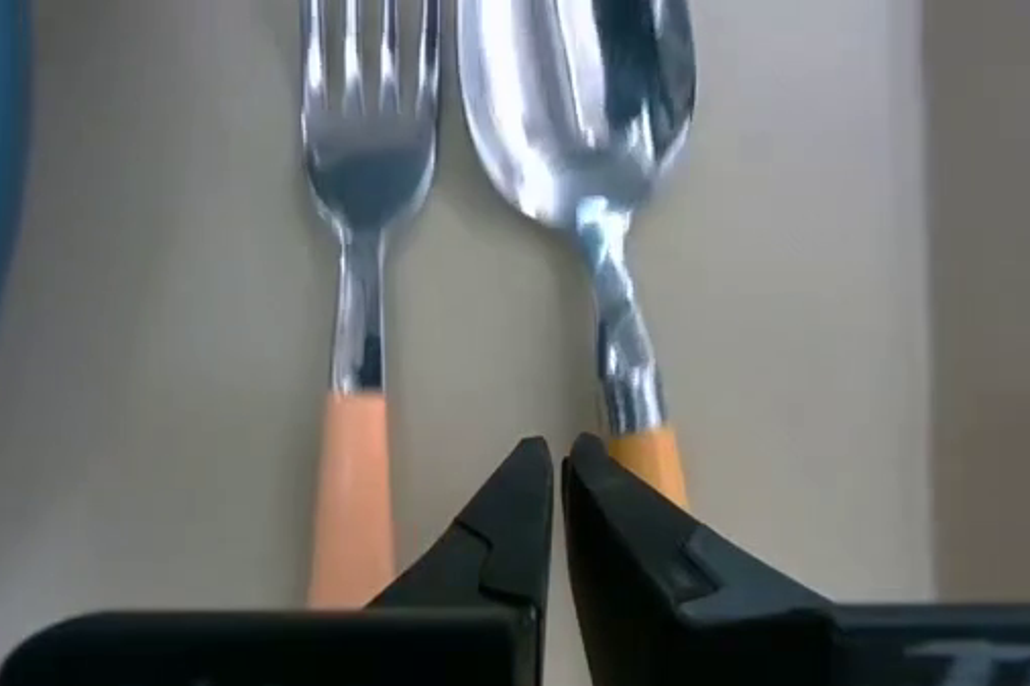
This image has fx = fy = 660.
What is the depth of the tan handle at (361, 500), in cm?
11.8
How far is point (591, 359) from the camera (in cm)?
12.7
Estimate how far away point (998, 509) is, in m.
0.141
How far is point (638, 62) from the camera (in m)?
0.123
